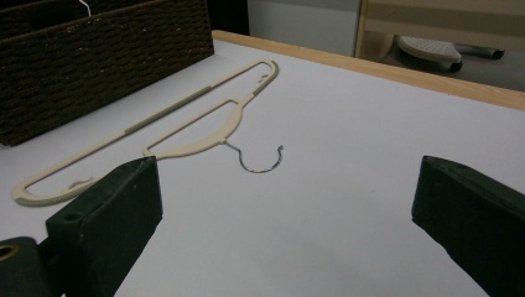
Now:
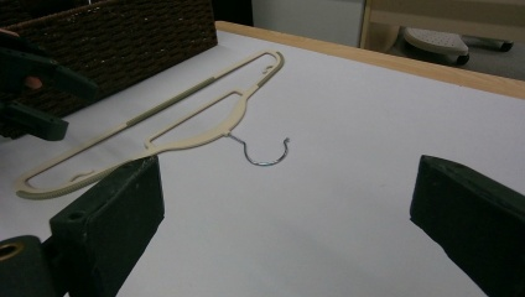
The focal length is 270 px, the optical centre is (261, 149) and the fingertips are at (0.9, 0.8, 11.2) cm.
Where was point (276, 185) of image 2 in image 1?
[271, 191]
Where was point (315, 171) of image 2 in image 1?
[308, 177]
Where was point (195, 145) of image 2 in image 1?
[192, 153]
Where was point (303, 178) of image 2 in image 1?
[297, 185]
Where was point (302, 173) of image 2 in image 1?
[296, 180]
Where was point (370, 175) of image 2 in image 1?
[364, 181]
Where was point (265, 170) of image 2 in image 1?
[260, 176]
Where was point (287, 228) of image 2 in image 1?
[282, 233]
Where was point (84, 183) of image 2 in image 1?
[83, 190]
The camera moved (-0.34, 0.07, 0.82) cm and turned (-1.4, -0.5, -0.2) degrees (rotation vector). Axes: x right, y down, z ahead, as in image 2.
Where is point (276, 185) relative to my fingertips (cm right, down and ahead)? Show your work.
In image 1: (271, 191)
Lens distortion: small
Without the rotation = (271, 191) rotated by (1.4, 0.5, 0.2) degrees = (273, 184)
Shift in x = 273 − 276 = -3 px, too small to triangulate
Depth by eye ≈ 26.1 cm
Right of the camera = (x − centre x) × depth ÷ focal length = (276 − 261) × 26.1 ÷ 270 = 1.4 cm
Down from the camera = (y − centre y) × depth ÷ focal length = (185 − 149) × 26.1 ÷ 270 = 3.5 cm
Offset = (right, down, depth) − fingertips = (1.4, 3.5, 26.1) − (0.9, 0.8, 11.2) = (0.5, 2.7, 14.9) cm
Between the fingers? no
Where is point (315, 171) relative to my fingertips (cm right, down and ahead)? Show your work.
In image 1: (308, 177)
Lens distortion: small
Without the rotation = (308, 177) rotated by (1.4, 0.5, 0.2) degrees = (310, 171)
Shift in x = 310 − 315 = -5 px, too small to triangulate
Depth by eye ≈ 26.9 cm
Right of the camera = (x − centre x) × depth ÷ focal length = (315 − 261) × 26.9 ÷ 270 = 5.4 cm
Down from the camera = (y − centre y) × depth ÷ focal length = (171 − 149) × 26.9 ÷ 270 = 2.2 cm
Offset = (right, down, depth) − fingertips = (5.4, 2.2, 26.9) − (0.9, 0.8, 11.2) = (4.5, 1.4, 15.7) cm
Between the fingers? no
